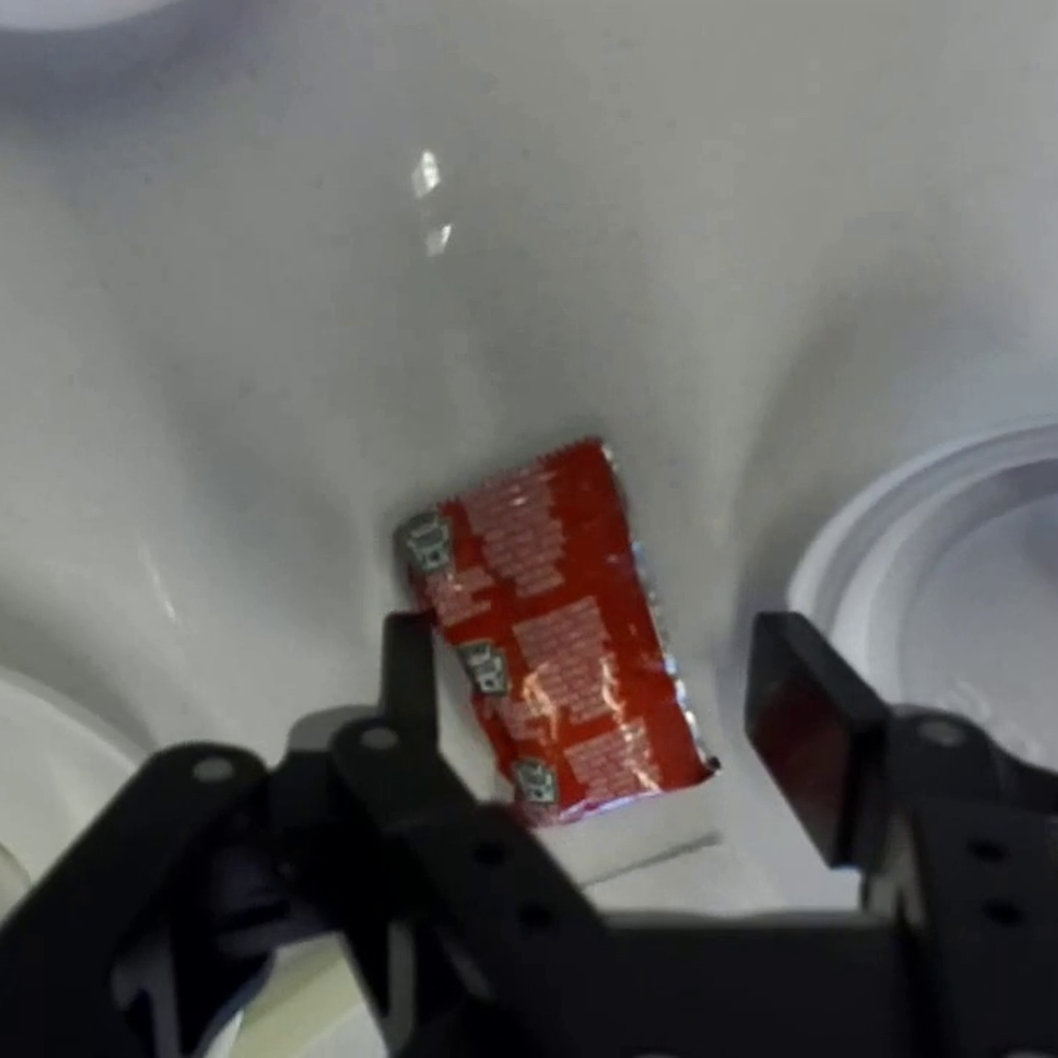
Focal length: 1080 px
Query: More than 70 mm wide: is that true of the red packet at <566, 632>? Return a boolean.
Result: false
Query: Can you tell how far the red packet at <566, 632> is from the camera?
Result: 16.7 cm
